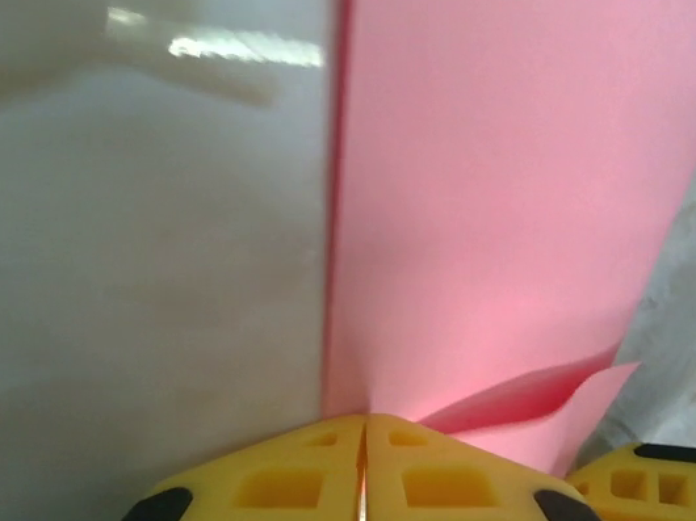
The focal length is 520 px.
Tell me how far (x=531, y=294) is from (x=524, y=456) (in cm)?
5.8

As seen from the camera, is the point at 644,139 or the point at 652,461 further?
the point at 652,461

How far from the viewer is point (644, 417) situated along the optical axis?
0.645ft

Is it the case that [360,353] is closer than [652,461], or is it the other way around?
[360,353]

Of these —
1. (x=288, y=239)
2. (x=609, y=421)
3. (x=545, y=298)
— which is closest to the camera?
(x=288, y=239)

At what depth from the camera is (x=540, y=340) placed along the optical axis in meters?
0.120

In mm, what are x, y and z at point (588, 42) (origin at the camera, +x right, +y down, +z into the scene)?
(40, -36, 84)

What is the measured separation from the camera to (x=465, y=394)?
110mm

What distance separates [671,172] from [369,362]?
0.302 feet

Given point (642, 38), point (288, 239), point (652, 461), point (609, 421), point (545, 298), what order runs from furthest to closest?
1. point (609, 421)
2. point (652, 461)
3. point (545, 298)
4. point (642, 38)
5. point (288, 239)

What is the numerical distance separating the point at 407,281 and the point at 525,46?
4.0cm

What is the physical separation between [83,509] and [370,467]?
0.038m

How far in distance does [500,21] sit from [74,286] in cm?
6.4

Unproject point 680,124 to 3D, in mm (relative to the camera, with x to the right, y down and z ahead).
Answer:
(76, -31, 115)

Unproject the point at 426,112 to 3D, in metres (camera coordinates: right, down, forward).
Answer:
(0.011, -0.020, 0.070)

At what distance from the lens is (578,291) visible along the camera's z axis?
121mm

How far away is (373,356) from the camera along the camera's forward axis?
8.6 cm

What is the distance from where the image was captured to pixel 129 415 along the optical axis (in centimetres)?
6.5

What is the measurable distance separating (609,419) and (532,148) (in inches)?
5.04

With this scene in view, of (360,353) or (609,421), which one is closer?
(360,353)

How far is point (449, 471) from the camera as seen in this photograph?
0.233 ft

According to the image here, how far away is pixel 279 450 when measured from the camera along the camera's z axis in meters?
0.075

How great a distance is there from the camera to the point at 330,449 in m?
0.075
